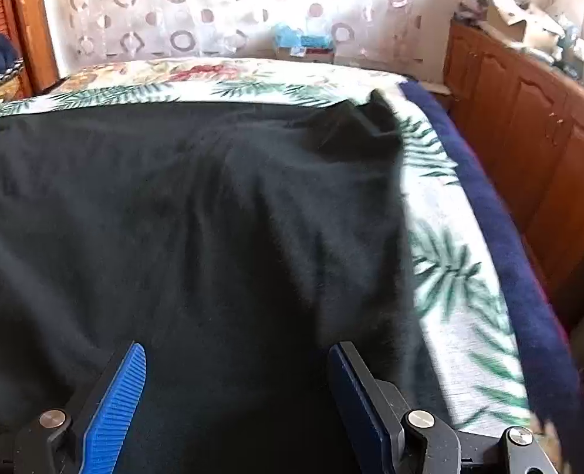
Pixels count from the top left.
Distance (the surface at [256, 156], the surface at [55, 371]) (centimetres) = 17.4
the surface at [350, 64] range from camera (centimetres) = 192.0
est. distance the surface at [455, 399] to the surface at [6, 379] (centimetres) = 20.3
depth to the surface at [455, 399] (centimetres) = 14.5
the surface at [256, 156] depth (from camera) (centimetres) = 24.0
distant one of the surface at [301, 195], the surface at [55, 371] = surface at [301, 195]
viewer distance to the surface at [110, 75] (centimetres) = 123.6
